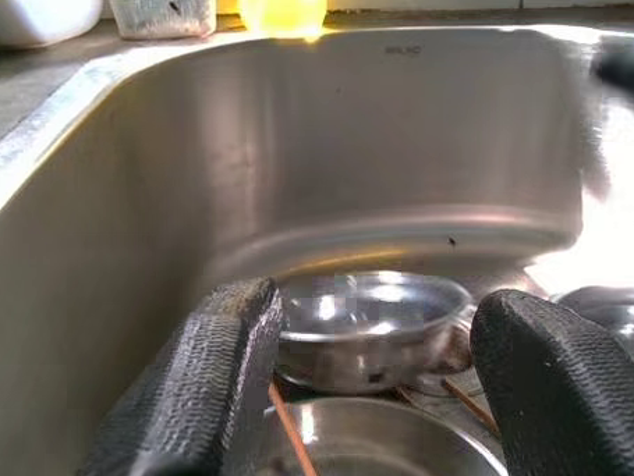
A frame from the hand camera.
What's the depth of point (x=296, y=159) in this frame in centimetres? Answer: 48.9
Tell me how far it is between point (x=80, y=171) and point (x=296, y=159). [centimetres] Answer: 22.9
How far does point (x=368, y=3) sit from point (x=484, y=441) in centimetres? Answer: 38.1
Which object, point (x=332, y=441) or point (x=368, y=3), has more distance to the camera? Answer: point (x=368, y=3)
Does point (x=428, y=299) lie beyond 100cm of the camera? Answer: no
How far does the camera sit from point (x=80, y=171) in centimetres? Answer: 28.5
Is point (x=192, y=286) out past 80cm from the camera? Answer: no
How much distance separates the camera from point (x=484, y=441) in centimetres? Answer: 35.4
